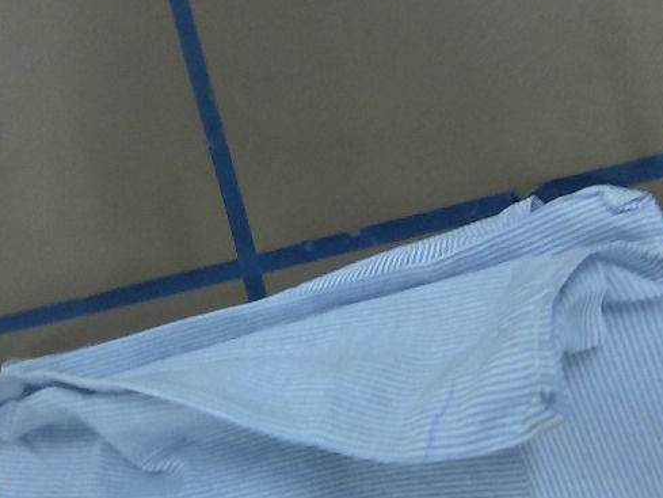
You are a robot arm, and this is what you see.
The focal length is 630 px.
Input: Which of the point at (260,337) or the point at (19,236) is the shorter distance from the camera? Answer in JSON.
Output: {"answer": "point at (260,337)"}
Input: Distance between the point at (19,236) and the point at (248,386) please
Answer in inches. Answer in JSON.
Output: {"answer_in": 6.2}
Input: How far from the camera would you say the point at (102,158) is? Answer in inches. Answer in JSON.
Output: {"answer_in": 12.4}
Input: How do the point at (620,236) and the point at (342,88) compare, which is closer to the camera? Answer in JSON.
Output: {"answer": "point at (620,236)"}
